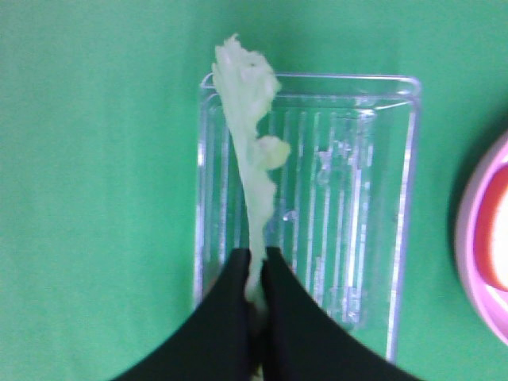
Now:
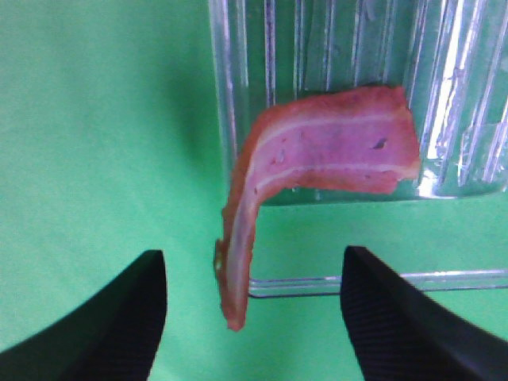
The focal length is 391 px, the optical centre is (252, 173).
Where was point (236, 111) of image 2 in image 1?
[201, 275]
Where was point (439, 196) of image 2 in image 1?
hidden
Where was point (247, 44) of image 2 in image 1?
[210, 240]
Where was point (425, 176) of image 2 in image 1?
hidden
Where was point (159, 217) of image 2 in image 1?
[146, 343]
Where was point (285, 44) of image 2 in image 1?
[229, 241]
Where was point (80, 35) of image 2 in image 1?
[124, 233]
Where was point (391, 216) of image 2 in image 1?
hidden
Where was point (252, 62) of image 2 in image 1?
[212, 249]
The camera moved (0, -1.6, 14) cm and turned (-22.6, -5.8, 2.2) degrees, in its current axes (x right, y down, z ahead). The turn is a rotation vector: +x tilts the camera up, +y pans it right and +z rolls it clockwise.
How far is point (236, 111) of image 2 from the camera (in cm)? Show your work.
In image 1: (201, 275)
Lens distortion: small
Without the rotation = (201, 275) rotated by (22.6, 5.8, -2.2) degrees = (243, 119)
Shift in y = 119 - 111 = 8 px, too small to triangulate
Depth: about 16.2 cm
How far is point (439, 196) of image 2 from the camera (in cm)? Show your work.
In image 1: hidden, so can't triangulate
Depth: about 18.6 cm
